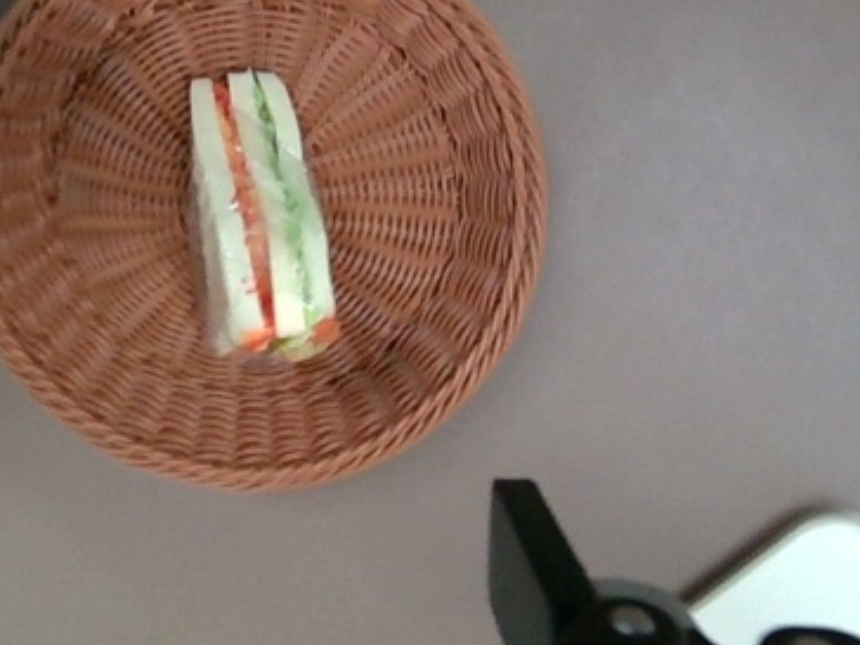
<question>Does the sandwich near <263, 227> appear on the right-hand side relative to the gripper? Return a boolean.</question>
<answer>False</answer>
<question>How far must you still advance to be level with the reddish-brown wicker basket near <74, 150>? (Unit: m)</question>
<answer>Around 0.329 m</answer>
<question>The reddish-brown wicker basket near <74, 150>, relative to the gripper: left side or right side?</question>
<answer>Left</answer>
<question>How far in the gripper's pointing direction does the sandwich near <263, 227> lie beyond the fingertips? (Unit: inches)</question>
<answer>Around 9.6 in</answer>
